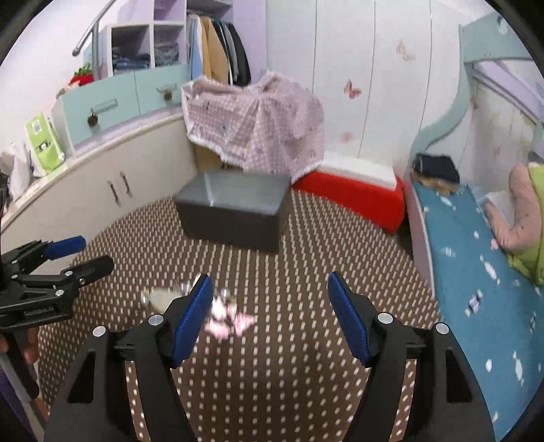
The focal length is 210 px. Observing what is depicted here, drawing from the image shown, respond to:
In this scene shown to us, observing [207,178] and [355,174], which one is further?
[355,174]

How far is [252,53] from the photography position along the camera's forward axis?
1.152 m

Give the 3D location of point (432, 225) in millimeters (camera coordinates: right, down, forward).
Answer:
(761, -3, 751)

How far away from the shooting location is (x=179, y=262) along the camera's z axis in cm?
26.6

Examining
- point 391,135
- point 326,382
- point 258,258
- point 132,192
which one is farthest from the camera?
point 391,135

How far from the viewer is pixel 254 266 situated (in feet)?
0.857

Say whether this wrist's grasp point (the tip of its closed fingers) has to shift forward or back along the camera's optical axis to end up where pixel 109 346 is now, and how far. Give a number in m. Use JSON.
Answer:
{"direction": "back", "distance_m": 0.077}

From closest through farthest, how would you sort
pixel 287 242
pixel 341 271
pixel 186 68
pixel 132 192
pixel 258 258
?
pixel 341 271
pixel 258 258
pixel 287 242
pixel 132 192
pixel 186 68

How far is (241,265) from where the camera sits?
0.263 metres

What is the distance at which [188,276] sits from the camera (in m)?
0.247

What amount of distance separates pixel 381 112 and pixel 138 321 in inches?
62.89

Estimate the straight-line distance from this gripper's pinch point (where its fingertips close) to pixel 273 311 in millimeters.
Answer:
99

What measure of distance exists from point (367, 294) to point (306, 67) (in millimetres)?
1527

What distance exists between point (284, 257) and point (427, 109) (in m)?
1.502

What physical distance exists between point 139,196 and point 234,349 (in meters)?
0.915

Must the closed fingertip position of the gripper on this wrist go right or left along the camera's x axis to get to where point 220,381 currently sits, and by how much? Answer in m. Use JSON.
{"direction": "left", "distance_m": 0.044}

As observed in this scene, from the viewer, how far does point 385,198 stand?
3.752ft

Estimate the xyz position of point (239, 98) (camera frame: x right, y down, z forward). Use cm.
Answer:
(-11.9, -55.1, 78.2)

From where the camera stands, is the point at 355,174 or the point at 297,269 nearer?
the point at 297,269

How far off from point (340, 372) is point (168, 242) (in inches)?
11.12

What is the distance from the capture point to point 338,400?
132mm

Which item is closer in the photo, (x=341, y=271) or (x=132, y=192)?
(x=341, y=271)

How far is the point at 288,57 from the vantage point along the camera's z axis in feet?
3.754

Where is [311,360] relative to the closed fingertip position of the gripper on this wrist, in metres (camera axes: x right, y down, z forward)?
(0.041, 0.091, 0.038)

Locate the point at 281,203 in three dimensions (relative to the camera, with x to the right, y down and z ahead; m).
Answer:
(0.017, -0.027, 0.248)

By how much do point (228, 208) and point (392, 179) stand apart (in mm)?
1262

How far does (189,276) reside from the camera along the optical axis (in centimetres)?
24.8
